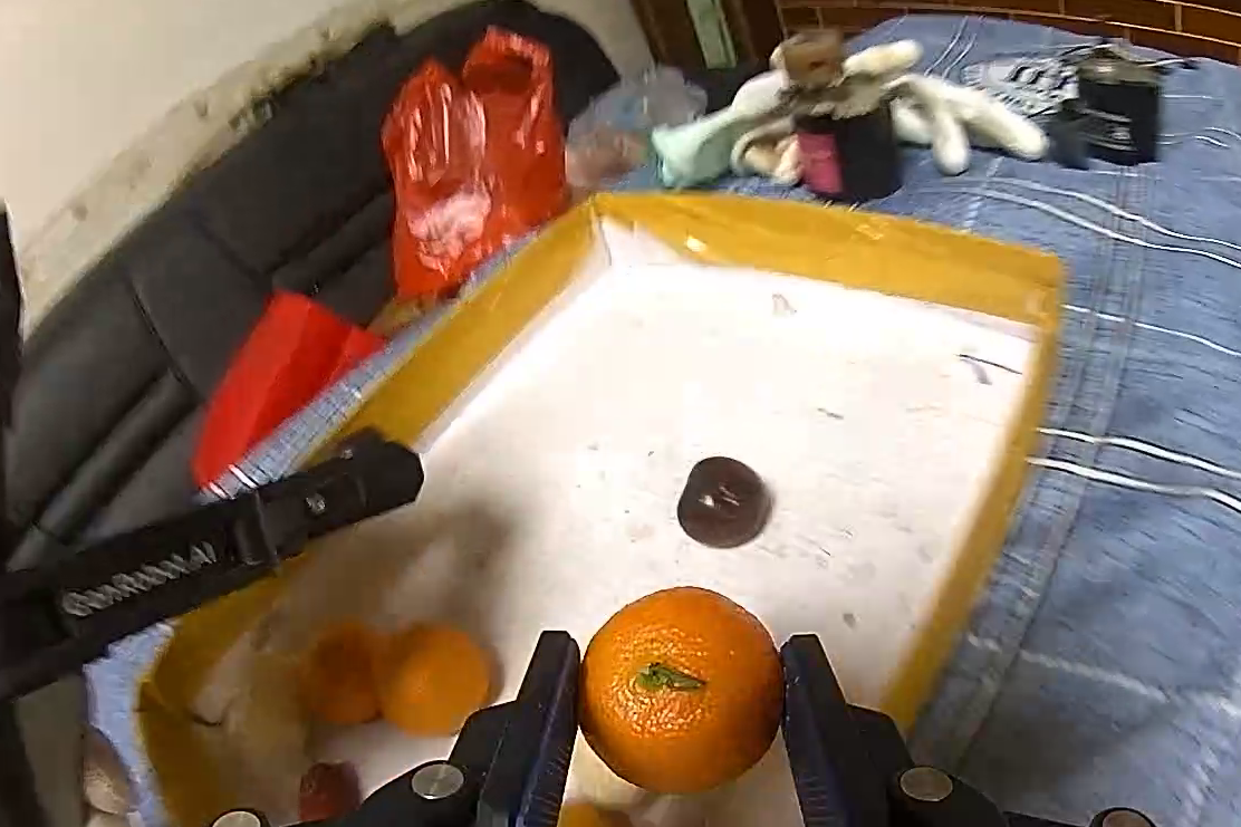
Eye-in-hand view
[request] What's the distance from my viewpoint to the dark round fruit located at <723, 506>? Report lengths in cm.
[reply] 20.5 cm
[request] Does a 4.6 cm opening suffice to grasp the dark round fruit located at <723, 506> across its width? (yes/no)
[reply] yes
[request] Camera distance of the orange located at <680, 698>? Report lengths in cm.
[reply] 10.3 cm
